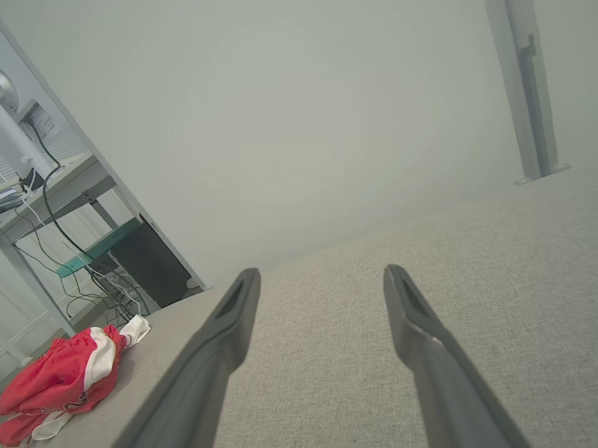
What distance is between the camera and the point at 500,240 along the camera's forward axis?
0.30 meters

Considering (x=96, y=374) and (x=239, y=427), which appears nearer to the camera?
(x=239, y=427)

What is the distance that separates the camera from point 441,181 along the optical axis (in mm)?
666

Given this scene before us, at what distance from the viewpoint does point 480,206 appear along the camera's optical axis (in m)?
0.38

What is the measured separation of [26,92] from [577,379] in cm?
142.6

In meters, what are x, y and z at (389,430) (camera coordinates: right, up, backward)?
(0.060, -0.137, -0.189)

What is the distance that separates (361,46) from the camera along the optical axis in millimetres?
598

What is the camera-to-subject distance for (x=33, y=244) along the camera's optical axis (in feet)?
7.01

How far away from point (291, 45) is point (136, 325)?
0.61 metres

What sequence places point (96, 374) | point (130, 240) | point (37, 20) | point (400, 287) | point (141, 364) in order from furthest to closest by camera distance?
1. point (130, 240)
2. point (37, 20)
3. point (141, 364)
4. point (96, 374)
5. point (400, 287)

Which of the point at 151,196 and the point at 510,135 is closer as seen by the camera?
the point at 510,135

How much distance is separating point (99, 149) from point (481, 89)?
3.023 feet

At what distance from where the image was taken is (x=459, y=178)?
2.148 feet

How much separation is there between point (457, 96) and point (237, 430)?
65.0cm

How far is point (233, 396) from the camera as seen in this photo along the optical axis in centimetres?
28.9

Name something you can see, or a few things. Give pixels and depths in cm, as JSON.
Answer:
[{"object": "garment", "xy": [66, 379], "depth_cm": 39.8}, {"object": "monitor", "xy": [0, 117], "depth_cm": 101.9}]

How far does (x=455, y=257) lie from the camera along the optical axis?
0.31 m

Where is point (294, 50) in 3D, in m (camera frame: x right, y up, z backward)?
(-0.007, 0.340, -0.631)
